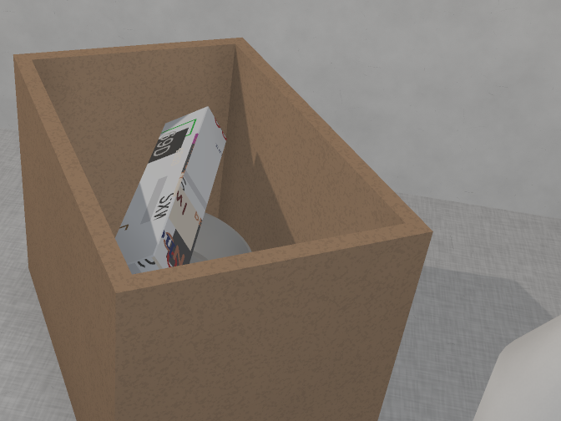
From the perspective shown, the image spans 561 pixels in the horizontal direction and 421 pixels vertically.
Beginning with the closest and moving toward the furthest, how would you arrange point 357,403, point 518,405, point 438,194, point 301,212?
point 518,405, point 357,403, point 301,212, point 438,194

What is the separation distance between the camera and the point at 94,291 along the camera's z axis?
460 mm

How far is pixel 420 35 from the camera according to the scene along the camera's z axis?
0.919 metres

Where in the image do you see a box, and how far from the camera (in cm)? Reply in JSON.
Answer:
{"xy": [172, 194], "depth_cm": 56.0}

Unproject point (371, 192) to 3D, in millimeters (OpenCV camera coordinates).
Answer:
(60, -12, 525)

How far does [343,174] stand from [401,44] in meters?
0.420

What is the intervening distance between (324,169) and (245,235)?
0.178m

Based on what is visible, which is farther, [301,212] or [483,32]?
[483,32]

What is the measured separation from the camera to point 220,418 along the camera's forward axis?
50.7 cm

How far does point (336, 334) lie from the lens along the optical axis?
20.00 inches

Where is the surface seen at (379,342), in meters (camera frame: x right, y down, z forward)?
(0.066, 0.089, 0.534)

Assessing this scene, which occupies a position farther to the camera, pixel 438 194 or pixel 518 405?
pixel 438 194

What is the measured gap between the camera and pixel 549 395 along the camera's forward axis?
34.6 cm

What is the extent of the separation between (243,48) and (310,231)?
0.182 meters

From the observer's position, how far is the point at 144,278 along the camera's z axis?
1.378 feet

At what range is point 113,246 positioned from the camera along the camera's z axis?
1.441 feet

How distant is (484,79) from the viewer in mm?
941

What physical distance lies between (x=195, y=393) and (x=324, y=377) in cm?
9.4
